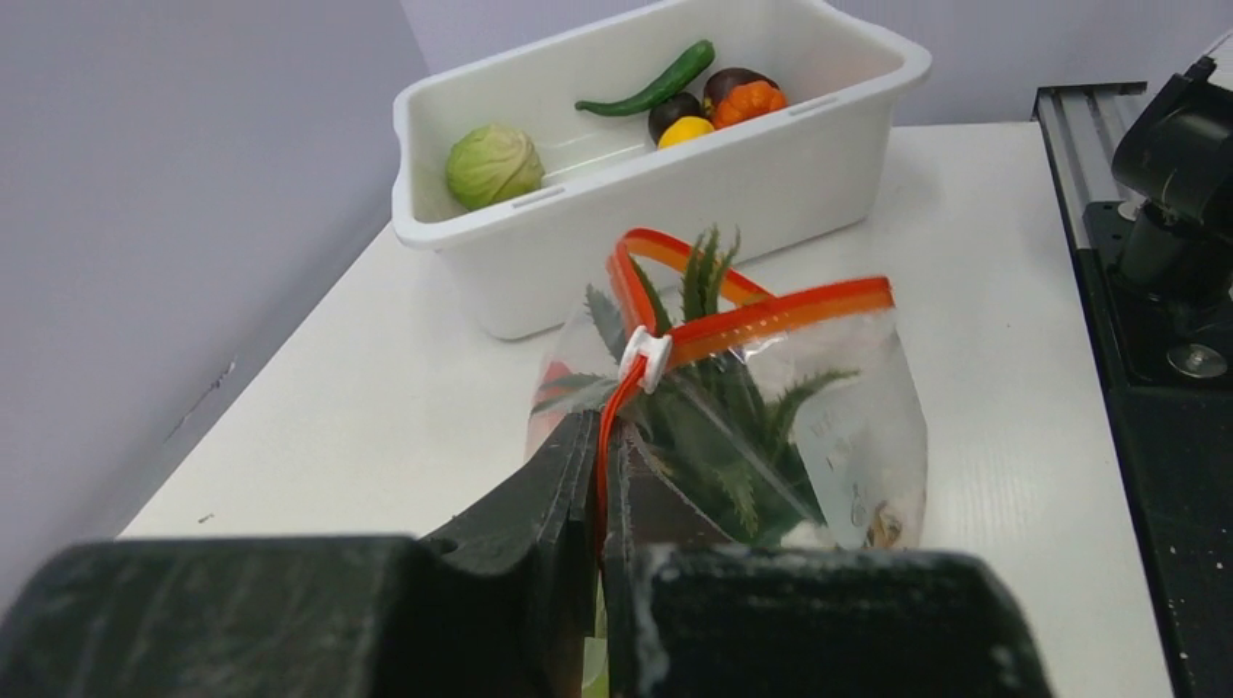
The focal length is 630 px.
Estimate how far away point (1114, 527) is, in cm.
35.6
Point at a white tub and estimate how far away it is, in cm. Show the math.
Position in the image: (772, 178)
Opposite edges: (396, 233), (929, 58)
Apparent span = √((929 - 396)² + (233 - 58)²) = 561 px
Actual span ≈ 41.5 cm
Distance from the camera = focal length · actual span / apparent span = 630 · 41.5 / 561 = 46.6 cm
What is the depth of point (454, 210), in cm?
62.6
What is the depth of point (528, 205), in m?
0.438
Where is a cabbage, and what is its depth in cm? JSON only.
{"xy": [495, 167], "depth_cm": 63.3}
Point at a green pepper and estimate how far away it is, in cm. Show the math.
Position in the image: (695, 58)
Opposite edges: (597, 113), (714, 55)
Apparent span = √((714 - 597)² + (113 - 55)²) = 131 px
Actual span ≈ 14.2 cm
Distance from the camera = focal length · actual span / apparent span = 630 · 14.2 / 131 = 68.3 cm
